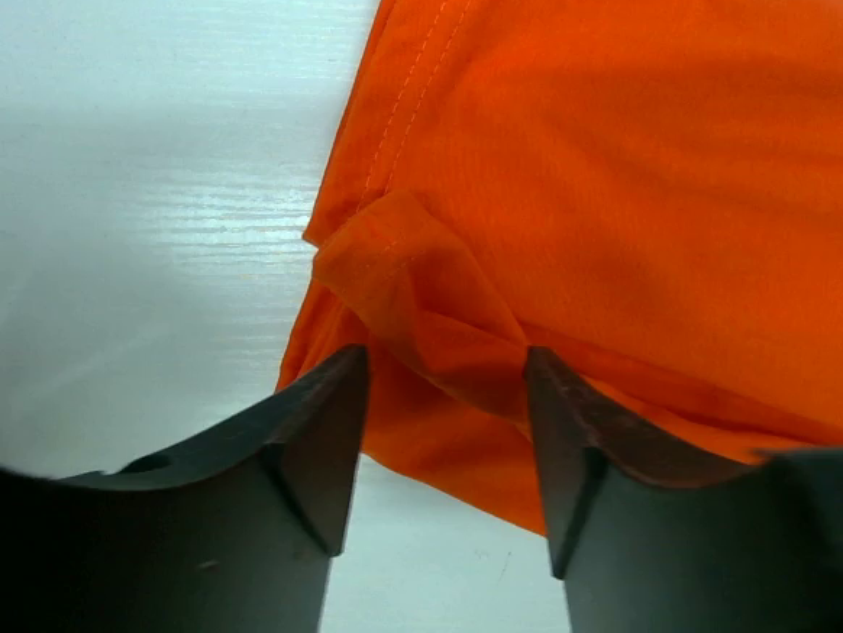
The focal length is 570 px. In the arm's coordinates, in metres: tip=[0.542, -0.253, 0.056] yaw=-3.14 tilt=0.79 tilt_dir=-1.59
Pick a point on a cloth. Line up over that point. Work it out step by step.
Cloth: pixel (635, 155)
Where the gripper would land: (446, 347)
Gap right in the image: about 0.058 m
Gap up in the image: about 0.056 m
Image right, in the arm's axes = (cos(yaw), sin(yaw)) = (cos(-3.14), sin(-3.14)) = (-1.000, -0.002)
Image up, in the arm's axes = (-sin(yaw), cos(yaw)) = (0.002, -1.000)
Move = gap right * image right + gap up * image up = 0.058 * (-1.000, -0.002) + 0.056 * (0.002, -1.000) = (-0.058, -0.056) m
New position = tip + move = (0.542, -0.253) + (-0.058, -0.056) = (0.484, -0.309) m
Length of the move = sqrt((-0.058)^2 + (-0.056)^2) = 0.081 m
Lined up before the move (within 0.02 m)? 0.081 >= 0.02, so no
